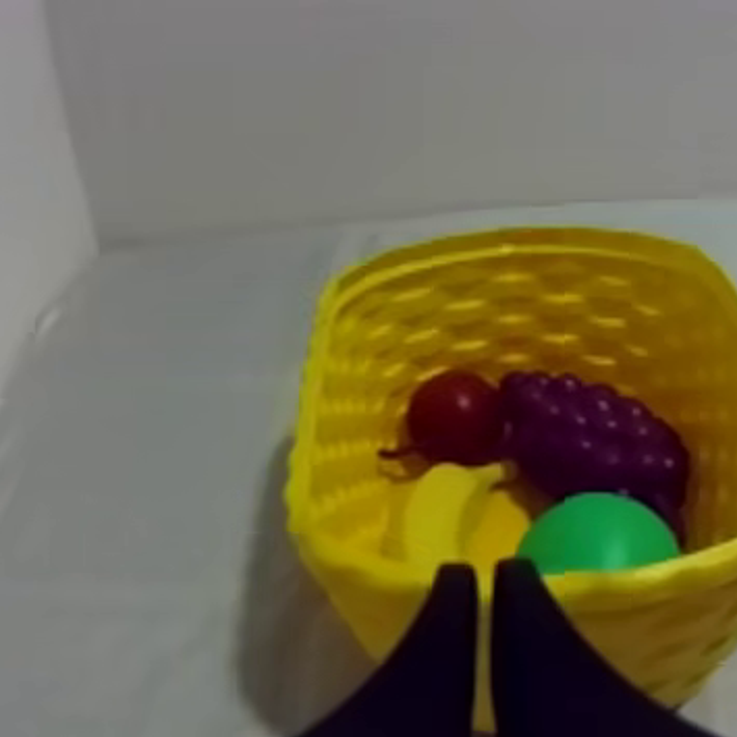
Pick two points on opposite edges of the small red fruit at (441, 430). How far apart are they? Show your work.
True size ≈ 4.4 cm
Opposite edges: (441, 374), (441, 461)
Size in pixels = 461 − 374 = 87 px
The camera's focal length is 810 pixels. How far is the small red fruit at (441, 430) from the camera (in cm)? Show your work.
Depth = focal length × true size / size in pixels = 810 × 4.4 / 87 = 41.0 cm
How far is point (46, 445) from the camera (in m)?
0.49
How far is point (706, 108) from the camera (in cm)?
65.2
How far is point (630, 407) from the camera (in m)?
0.38
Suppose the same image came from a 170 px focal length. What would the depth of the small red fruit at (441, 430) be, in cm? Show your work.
Depth = focal length × true size / size in pixels = 170 × 4.4 / 87 = 8.6 cm
